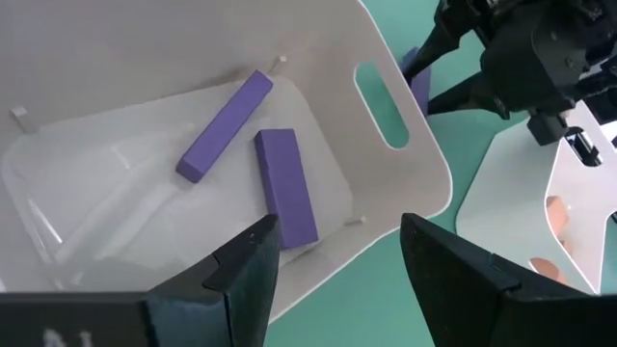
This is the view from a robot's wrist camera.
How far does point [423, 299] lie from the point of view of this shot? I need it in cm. 8.9 cm
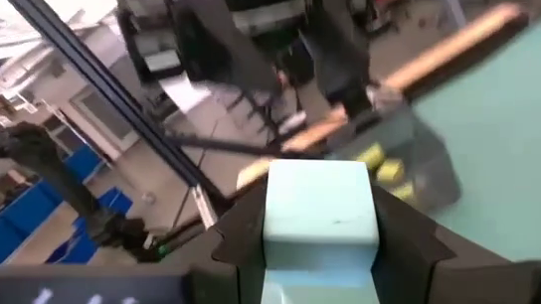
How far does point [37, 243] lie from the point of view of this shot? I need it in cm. 255.4 cm
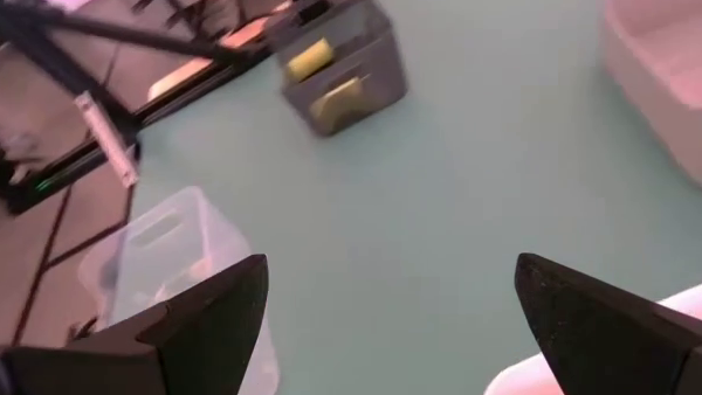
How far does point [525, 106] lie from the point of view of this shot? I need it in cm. 34.4 cm
